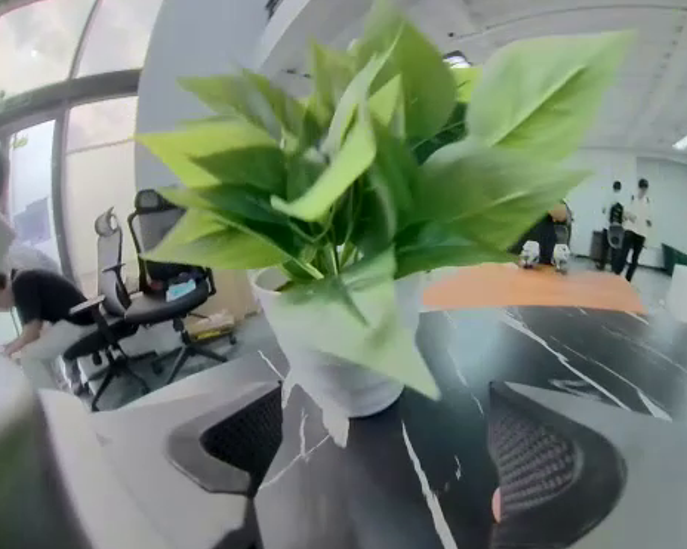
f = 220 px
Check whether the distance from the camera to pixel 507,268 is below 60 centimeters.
no
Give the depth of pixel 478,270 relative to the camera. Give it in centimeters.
approx. 131 centimeters
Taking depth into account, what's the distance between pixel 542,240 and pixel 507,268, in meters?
approx. 0.38 meters
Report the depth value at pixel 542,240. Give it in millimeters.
approx. 1201 millimeters
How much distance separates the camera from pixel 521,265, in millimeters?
approx. 1164 millimeters
